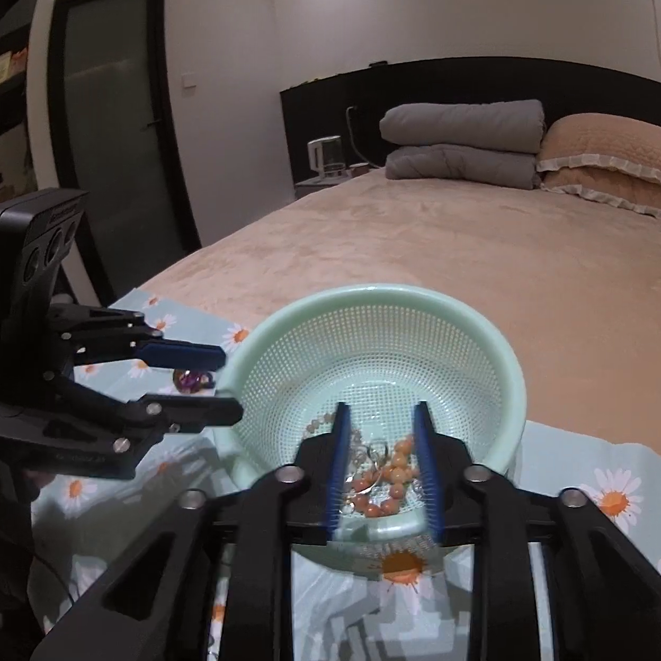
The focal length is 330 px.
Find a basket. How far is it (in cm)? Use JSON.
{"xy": [381, 350], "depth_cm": 30.4}
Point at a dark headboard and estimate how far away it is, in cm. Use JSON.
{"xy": [455, 83], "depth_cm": 118.1}
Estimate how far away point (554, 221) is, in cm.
66.6
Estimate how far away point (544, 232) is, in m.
0.605
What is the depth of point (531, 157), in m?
0.939
